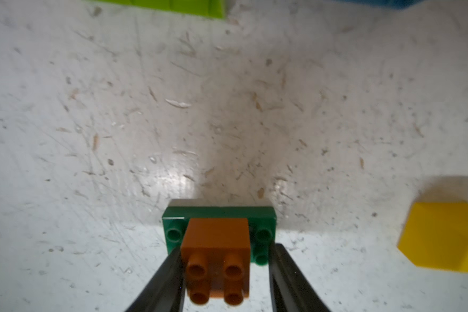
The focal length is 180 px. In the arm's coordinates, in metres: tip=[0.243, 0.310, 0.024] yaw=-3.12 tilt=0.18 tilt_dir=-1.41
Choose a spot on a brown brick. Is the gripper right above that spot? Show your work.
Brown brick: at (215, 239)
Going straight down, the gripper lands at: (225, 257)
Gap right in the picture ≈ -0.005 m
Gap up in the picture ≈ 0.017 m
Picture right, in the arm's axes = (cos(yaw), sin(yaw)) = (cos(-3.12), sin(-3.12)) = (-1.000, -0.022)
Picture up, in the arm's axes = (-sin(yaw), cos(yaw)) = (0.022, -1.000)
Move = gap right × picture right + gap up × picture up = -0.005 × (-1.000, -0.022) + 0.017 × (0.022, -1.000) = (0.005, -0.017) m
New position = tip + move = (0.243, 0.310) + (0.005, -0.017) = (0.248, 0.293) m
Distance to move = √(0.005² + (-0.017)²) = 0.018 m
Lined up (within 0.02 m)? 0.018 < 0.02, so yes
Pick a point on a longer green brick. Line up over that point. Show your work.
Longer green brick: at (218, 213)
Going straight down, the gripper lands at: (225, 257)
Gap right in the picture ≈ -0.005 m
Gap up in the picture ≈ 0.017 m
Picture right, in the arm's axes = (cos(yaw), sin(yaw)) = (cos(-3.12), sin(-3.12)) = (-1.000, -0.022)
Picture up, in the arm's axes = (-sin(yaw), cos(yaw)) = (0.022, -1.000)
Move = gap right × picture right + gap up × picture up = -0.005 × (-1.000, -0.022) + 0.017 × (0.022, -1.000) = (0.005, -0.017) m
New position = tip + move = (0.243, 0.310) + (0.005, -0.017) = (0.248, 0.293) m
Distance to move = √(0.005² + (-0.017)²) = 0.018 m
Lined up before moving (within 0.02 m)? 0.018 < 0.02, so yes
